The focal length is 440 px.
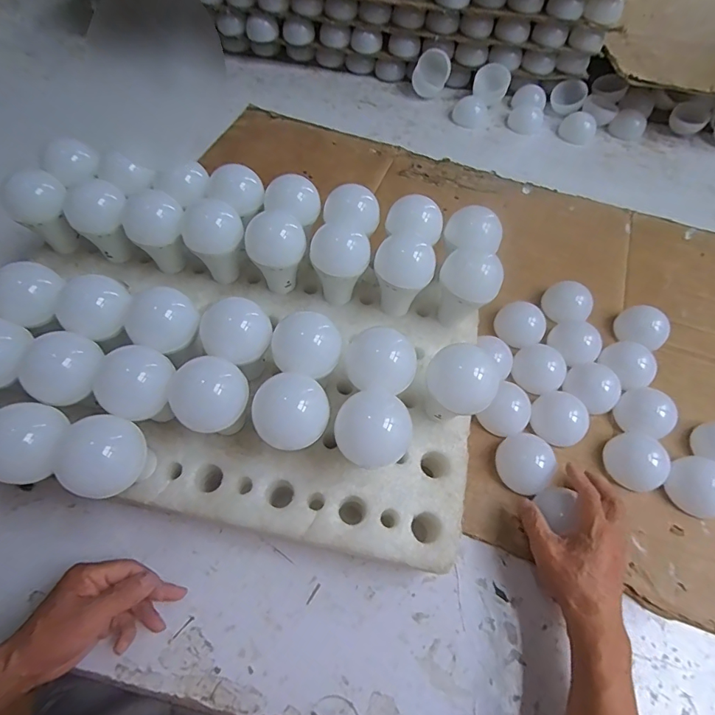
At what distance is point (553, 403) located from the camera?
535mm

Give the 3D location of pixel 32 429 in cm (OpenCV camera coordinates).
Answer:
(-26.7, 5.9, 36.5)

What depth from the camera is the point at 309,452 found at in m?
0.438

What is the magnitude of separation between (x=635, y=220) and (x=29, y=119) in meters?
1.217

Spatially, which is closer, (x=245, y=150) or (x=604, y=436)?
(x=604, y=436)

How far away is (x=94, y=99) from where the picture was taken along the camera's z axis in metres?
1.064

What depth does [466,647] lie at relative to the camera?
422 mm

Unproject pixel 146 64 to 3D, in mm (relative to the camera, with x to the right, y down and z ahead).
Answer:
(-511, -709, 1073)

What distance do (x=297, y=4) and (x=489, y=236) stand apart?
74.3 cm

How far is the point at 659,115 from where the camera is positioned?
905mm

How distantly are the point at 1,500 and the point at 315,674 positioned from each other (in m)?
0.366

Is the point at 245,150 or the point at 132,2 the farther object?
the point at 132,2

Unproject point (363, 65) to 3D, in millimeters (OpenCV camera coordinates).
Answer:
(14, -643, 976)

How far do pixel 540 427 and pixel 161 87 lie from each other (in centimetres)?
121.4

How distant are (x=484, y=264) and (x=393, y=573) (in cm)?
33.5

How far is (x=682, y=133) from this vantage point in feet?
2.942

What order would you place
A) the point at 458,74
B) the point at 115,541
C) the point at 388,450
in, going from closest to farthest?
the point at 388,450, the point at 115,541, the point at 458,74

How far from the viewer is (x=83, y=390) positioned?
1.289 ft

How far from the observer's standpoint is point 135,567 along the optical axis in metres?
0.403

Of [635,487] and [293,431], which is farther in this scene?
[635,487]

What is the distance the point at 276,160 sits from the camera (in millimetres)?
786

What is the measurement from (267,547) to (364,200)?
40.2 centimetres

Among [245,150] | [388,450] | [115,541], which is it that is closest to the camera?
[388,450]
